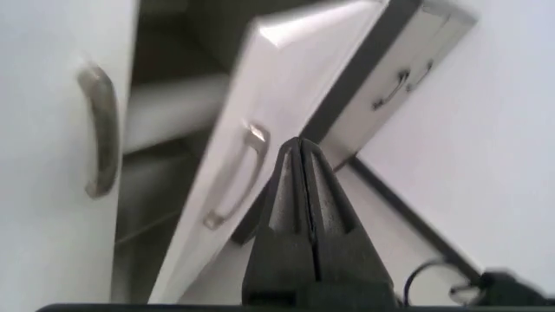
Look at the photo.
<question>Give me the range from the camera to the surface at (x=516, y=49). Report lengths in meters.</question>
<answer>Roughly 0.703 m.</answer>
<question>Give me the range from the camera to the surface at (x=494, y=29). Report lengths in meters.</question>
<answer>Roughly 0.706 m.</answer>
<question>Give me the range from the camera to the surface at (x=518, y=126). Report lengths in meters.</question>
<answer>Roughly 0.760 m.</answer>
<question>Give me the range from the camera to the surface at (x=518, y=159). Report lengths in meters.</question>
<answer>Roughly 0.788 m.</answer>
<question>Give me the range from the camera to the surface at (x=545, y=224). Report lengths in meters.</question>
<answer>Roughly 0.792 m.</answer>
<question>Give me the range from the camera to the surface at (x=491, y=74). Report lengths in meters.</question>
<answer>Roughly 0.751 m.</answer>
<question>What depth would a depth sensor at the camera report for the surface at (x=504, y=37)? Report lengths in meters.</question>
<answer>Its depth is about 0.703 m.</answer>
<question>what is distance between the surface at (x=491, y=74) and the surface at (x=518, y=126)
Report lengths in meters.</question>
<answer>Roughly 0.161 m.</answer>
